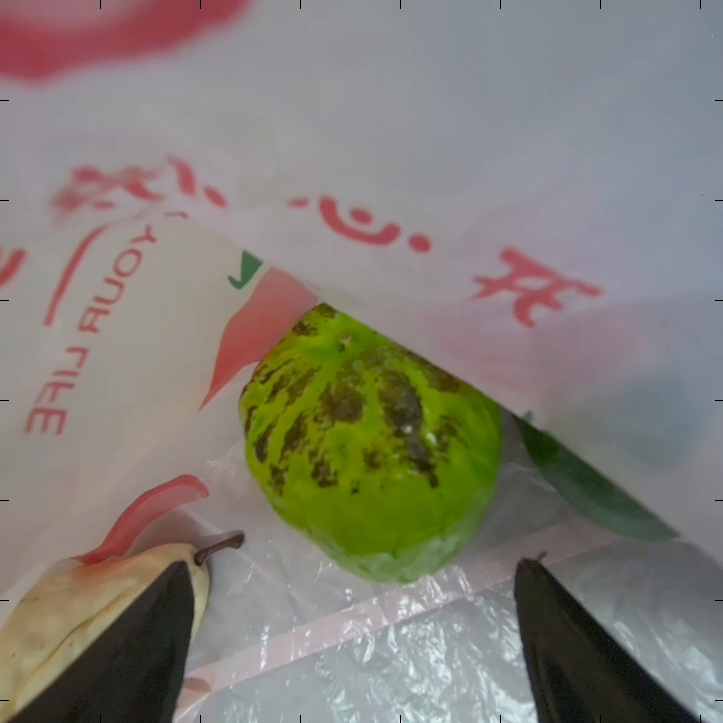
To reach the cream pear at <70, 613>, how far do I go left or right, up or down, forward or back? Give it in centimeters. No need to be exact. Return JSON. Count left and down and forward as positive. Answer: {"left_cm": 9, "down_cm": 5, "forward_cm": 2}
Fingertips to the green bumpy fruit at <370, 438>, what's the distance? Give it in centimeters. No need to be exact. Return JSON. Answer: {"answer_cm": 4}
